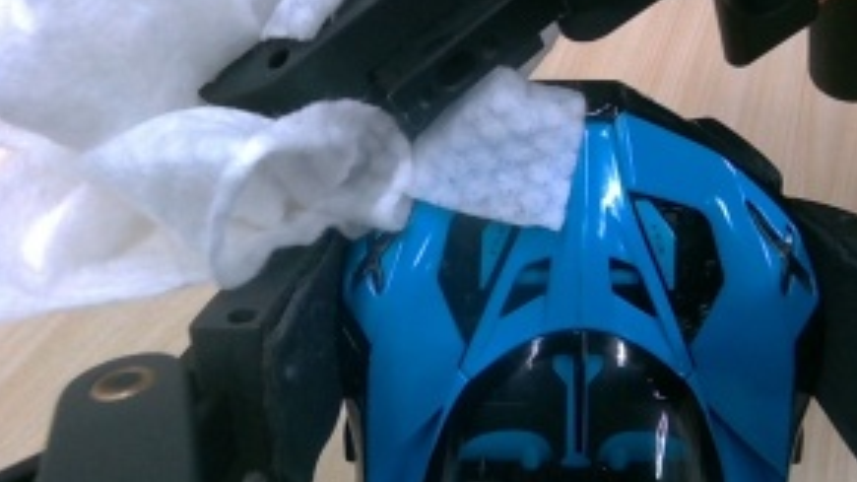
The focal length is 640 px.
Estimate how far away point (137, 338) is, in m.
0.20
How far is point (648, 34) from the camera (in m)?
0.32
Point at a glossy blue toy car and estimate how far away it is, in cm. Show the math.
Location: (574, 412)
Edges: (350, 319), (808, 319)
Size in the image = 808 - 350 = 458 px
True size ~ 5.7 cm
Distance = focal length * true size / size in the image = 640 * 5.7 / 458 = 8.0 cm
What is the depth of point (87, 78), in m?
0.07
